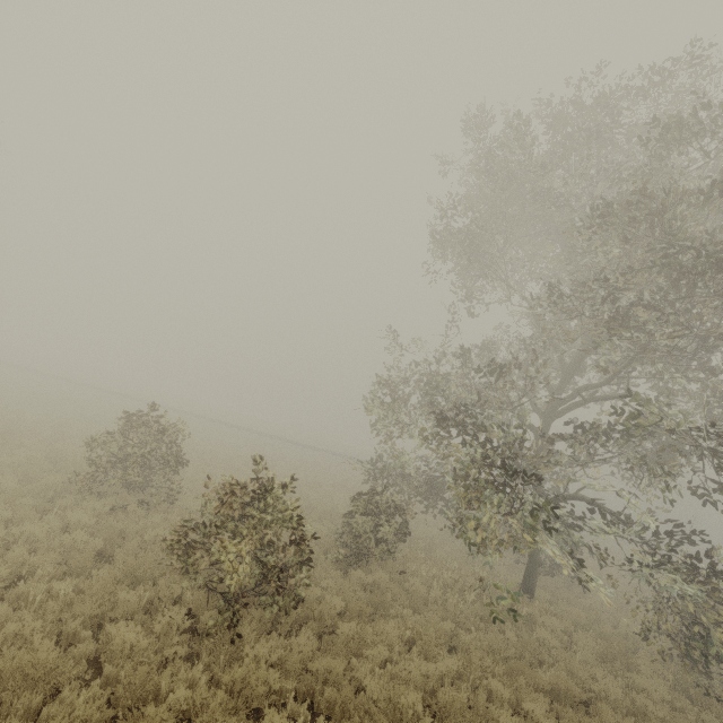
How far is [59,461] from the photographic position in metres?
13.5

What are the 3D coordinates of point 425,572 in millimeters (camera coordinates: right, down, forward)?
(2130, 7030, 12062)

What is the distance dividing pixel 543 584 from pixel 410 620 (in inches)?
329

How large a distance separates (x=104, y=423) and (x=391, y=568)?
795 inches

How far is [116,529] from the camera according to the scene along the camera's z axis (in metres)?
9.77

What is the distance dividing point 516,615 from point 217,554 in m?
6.12

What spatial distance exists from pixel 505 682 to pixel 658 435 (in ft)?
33.5

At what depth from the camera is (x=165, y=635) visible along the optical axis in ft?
21.3

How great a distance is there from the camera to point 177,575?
26.1 ft

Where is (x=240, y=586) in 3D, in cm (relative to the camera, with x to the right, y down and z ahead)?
(-221, 410, 658)

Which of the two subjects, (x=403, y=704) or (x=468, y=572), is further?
(x=468, y=572)

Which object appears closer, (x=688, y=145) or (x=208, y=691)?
(x=208, y=691)

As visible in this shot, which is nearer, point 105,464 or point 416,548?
point 105,464

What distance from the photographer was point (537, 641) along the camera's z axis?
1001 cm

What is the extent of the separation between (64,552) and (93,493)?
2.42m

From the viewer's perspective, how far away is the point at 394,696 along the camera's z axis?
20.1ft

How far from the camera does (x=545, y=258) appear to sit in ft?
34.7

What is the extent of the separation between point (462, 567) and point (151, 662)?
1113 cm

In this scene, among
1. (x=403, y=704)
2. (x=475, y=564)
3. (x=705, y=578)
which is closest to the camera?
(x=403, y=704)

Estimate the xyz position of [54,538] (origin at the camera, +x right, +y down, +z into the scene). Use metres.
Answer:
(-7.10, 4.09, 8.37)

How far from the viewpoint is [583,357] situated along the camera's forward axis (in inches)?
508

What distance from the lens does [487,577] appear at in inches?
555

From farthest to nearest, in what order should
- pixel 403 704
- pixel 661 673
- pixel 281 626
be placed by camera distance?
pixel 661 673 → pixel 281 626 → pixel 403 704
